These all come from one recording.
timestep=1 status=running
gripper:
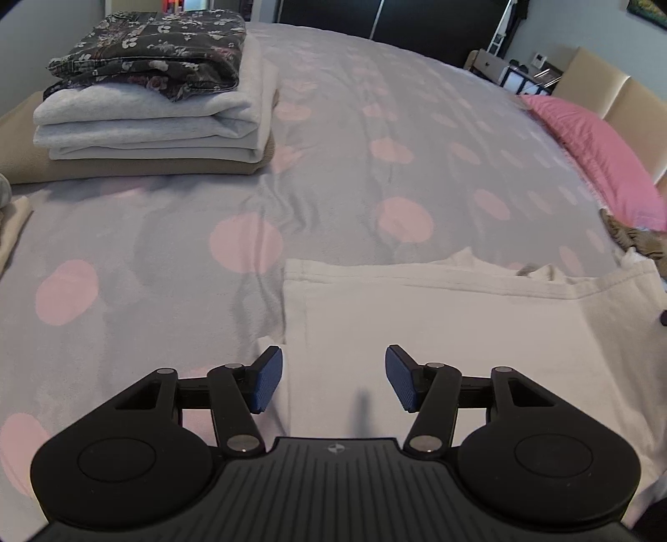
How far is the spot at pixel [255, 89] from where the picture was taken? 26 centimeters
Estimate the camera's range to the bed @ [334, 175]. 36 centimeters
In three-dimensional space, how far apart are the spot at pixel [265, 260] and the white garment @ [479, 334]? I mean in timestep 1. 20 centimeters
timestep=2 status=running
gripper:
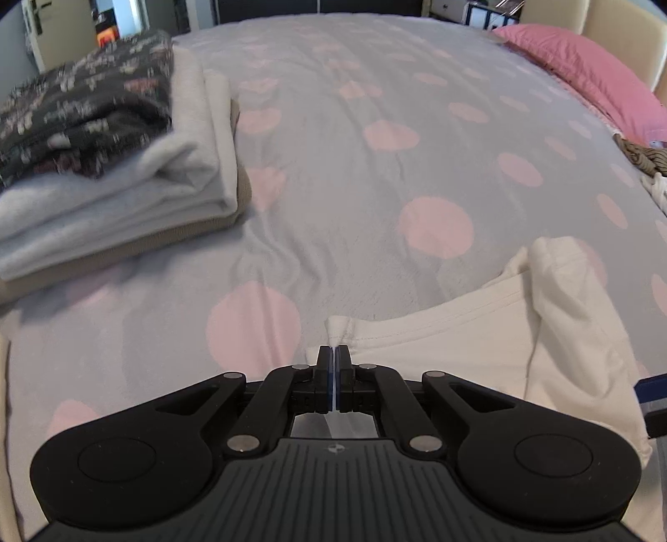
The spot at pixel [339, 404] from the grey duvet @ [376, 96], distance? 45 centimeters
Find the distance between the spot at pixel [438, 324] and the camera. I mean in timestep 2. 19 centimeters
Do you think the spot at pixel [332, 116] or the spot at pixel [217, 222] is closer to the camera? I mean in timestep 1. the spot at pixel [217, 222]
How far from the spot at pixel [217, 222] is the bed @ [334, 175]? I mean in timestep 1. 15 centimeters
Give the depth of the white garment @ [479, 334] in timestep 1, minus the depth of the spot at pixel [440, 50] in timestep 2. -39 centimeters
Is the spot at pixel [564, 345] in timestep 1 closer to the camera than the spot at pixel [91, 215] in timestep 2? no
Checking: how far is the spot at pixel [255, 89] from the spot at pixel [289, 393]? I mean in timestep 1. 28 centimeters
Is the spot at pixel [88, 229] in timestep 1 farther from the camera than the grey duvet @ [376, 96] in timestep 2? no
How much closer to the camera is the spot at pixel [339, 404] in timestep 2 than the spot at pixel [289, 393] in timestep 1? 9 centimeters
